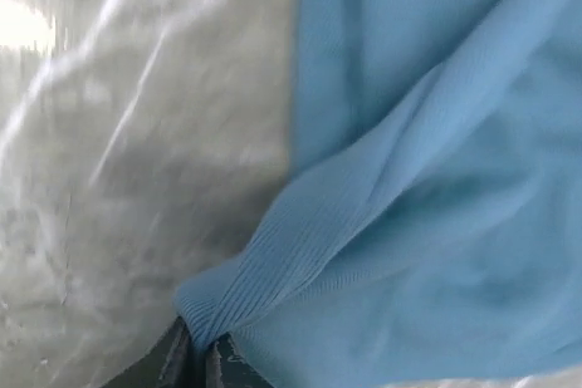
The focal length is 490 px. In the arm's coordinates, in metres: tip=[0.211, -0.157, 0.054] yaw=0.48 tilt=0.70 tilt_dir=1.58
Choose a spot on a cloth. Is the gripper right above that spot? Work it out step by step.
Cloth: pixel (440, 240)
Going straight down, the gripper lands at: (163, 284)
Offset right in the image ≈ 0.117 m
Offset up in the image ≈ 0.013 m
Image right, in the arm's axes = (cos(yaw), sin(yaw)) = (cos(0.48), sin(0.48)) = (0.887, 0.462)
Image up, in the arm's axes = (-sin(yaw), cos(yaw)) = (-0.462, 0.887)
Move = offset right × image right + offset up × image up = 0.117 × (0.887, 0.462) + 0.013 × (-0.462, 0.887) = (0.098, 0.066) m
Target = tip + move = (0.211, -0.157) + (0.098, 0.066) = (0.309, -0.091) m
Length of the move = √(0.098² + 0.066²) = 0.118 m
Lined up (within 0.02 m)? 0.118 ≥ 0.02, so no
